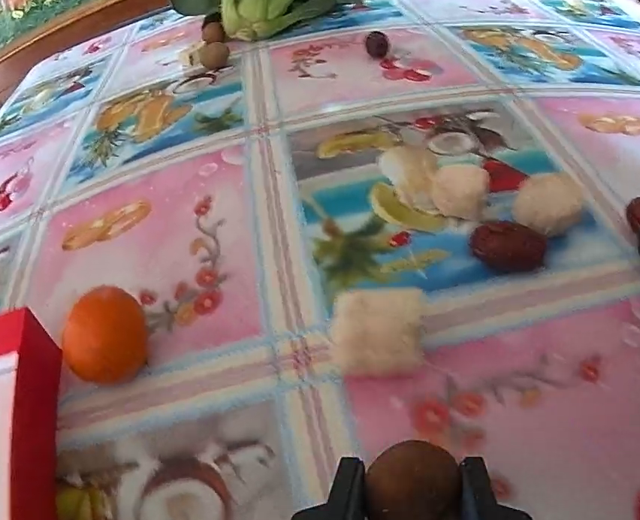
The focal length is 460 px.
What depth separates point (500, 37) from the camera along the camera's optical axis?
0.327 meters

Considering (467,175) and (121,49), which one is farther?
(121,49)

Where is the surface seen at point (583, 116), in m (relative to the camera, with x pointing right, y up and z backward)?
(0.149, 0.093, -0.234)

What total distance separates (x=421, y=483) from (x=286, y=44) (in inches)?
13.66

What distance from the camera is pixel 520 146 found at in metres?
0.216

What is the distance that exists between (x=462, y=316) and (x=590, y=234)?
74 millimetres

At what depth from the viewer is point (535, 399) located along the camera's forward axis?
0.411 feet

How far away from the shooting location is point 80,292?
7.60 inches

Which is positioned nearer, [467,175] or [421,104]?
[467,175]

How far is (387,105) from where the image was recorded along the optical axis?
0.833 ft

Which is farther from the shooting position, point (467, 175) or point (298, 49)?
point (298, 49)

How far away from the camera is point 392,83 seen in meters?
0.275

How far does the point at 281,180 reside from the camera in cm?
21.8

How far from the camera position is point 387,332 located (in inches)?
4.95

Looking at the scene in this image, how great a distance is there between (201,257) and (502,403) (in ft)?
0.431

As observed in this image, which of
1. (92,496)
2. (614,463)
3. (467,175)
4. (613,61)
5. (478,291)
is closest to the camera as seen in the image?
(614,463)

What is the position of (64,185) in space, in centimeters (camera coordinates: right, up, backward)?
(-16.4, 5.4, -26.2)

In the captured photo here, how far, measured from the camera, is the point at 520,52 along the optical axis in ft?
0.998

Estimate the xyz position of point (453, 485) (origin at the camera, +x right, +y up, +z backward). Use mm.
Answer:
(31, -54, -98)

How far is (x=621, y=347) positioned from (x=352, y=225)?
0.375 ft

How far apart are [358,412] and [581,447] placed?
69mm

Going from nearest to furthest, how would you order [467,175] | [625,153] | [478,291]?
[478,291], [467,175], [625,153]
